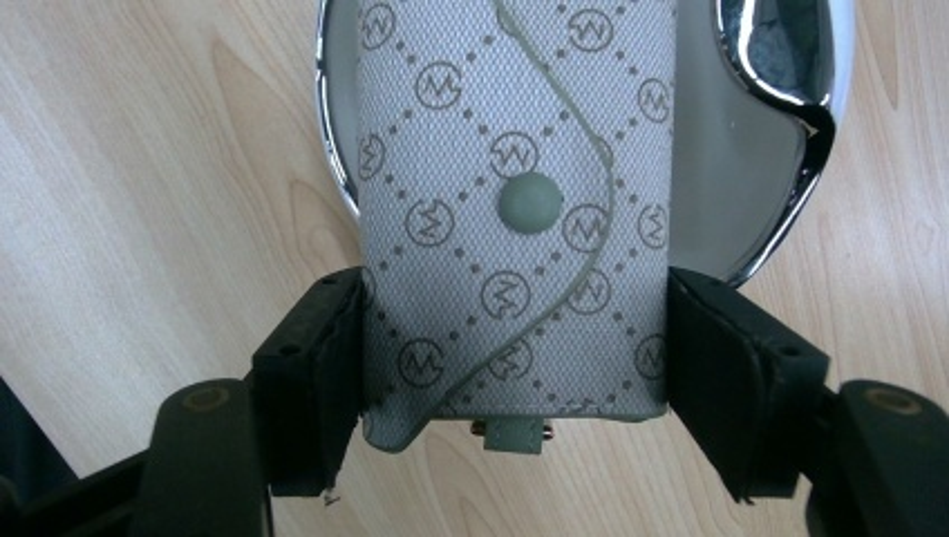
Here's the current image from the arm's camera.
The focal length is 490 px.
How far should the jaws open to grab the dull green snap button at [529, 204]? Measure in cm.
I'd say 1.1 cm.
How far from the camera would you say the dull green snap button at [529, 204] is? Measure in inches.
The camera is 3.3 in from the dull green snap button at [529, 204].
